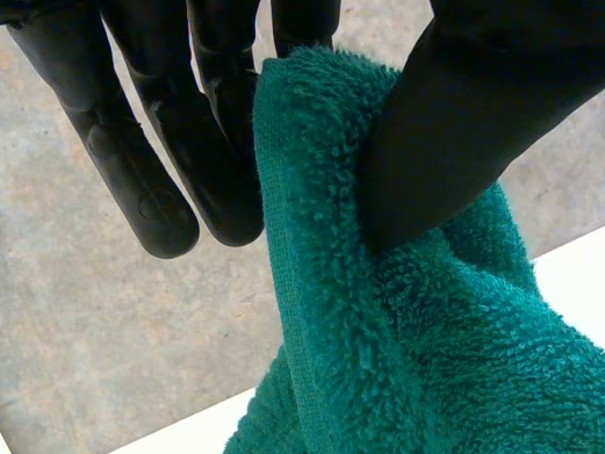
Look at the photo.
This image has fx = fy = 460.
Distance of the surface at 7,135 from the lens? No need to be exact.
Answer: Looks like 25 in.
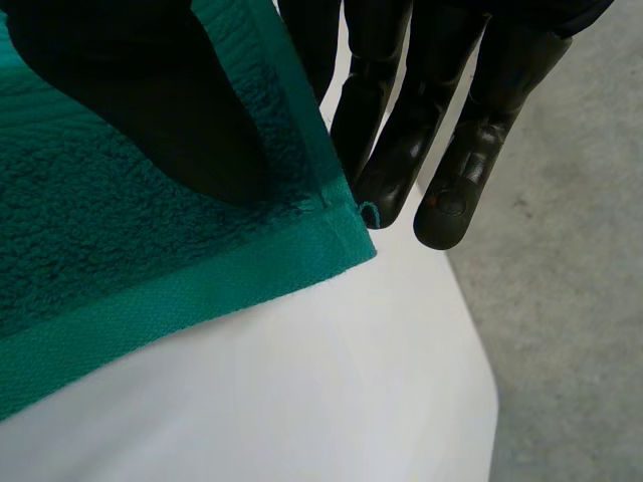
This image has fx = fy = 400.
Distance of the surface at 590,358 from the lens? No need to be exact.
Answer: Looks like 19 in.
